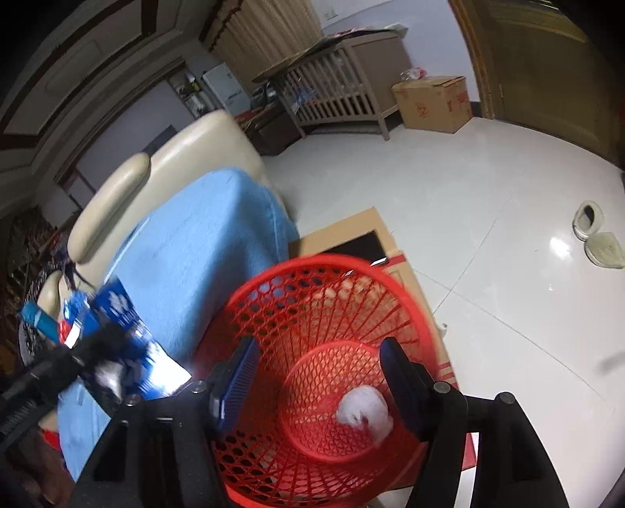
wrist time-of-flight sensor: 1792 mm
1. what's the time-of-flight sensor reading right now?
1792 mm
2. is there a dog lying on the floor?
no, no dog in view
3. Looking at this photo, is the point seen at (x=351, y=234) farther from the camera than the white crumpled paper ball seen at (x=365, y=410)? Reply YES or NO.
YES
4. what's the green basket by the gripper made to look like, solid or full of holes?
the basket is actually red, and it's full of holes.
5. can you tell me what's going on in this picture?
a gripper is held over a red plastic basket with a crumpled white thing in it, in a room with a shiny tiled floor, a cream seat partly covered in blue cloth, and a crib in the back.
6. In this image, which is closer: the point at (x=196, y=188) or the point at (x=291, y=143)?
point at (x=196, y=188)
7. The point at (x=210, y=192) or the point at (x=483, y=243), farther from camera?
point at (x=483, y=243)
